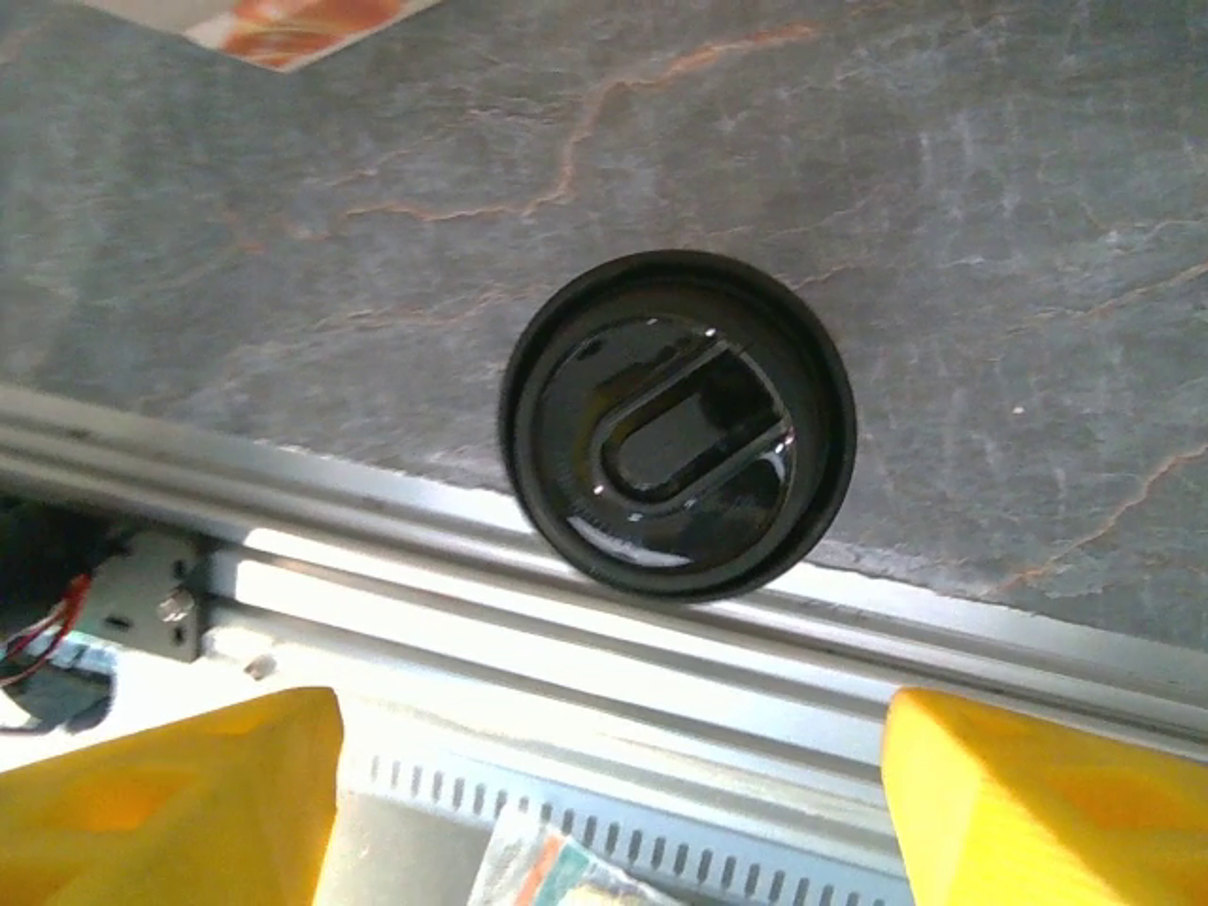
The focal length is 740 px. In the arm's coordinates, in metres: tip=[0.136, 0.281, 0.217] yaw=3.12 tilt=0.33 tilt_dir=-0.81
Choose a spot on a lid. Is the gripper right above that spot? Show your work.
Lid: pixel (676, 414)
Where the gripper would land: (697, 523)
Error right in the image ≈ -0.005 m
Error up in the image ≈ 0.027 m
Image right, in the arm's axes = (cos(yaw), sin(yaw)) = (cos(3.12), sin(3.12)) = (-1.000, 0.022)
Image up, in the arm's axes = (-sin(yaw), cos(yaw)) = (-0.022, -1.000)
Move = error right × image right + error up × image up = -0.005 × (-1.000, 0.022) + 0.027 × (-0.022, -1.000) = (0.004, -0.027) m
Goal = tip + move = (0.136, 0.281) + (0.004, -0.027) = (0.140, 0.254) m
Distance to move = √(0.004² + (-0.027)²) = 0.027 m
Lined up (within 0.02 m)? 0.027 ≥ 0.02, so no
